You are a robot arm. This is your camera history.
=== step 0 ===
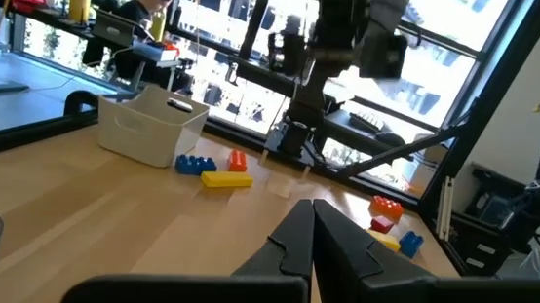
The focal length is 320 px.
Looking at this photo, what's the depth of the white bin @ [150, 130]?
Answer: Roughly 49.1 cm.
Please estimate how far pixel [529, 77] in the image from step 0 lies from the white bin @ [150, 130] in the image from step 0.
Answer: Roughly 341.2 cm in a straight line.
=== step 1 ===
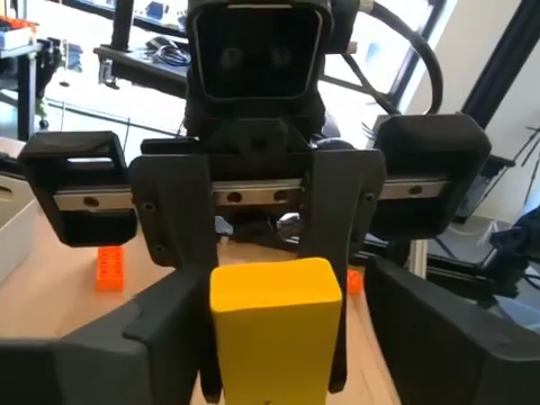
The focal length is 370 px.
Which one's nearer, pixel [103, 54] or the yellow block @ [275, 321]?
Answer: The yellow block @ [275, 321], I think.
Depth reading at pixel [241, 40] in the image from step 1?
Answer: The depth is 13.9 cm.
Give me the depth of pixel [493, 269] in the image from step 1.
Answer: 73.5 cm or so.
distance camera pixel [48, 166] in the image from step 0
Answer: Roughly 42.3 cm from the viewpoint.
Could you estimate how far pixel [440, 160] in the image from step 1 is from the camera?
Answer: Looks like 16.5 cm.
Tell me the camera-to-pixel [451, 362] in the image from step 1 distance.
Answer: The depth is 6.5 cm.
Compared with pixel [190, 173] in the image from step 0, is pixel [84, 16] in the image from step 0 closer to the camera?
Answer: nope
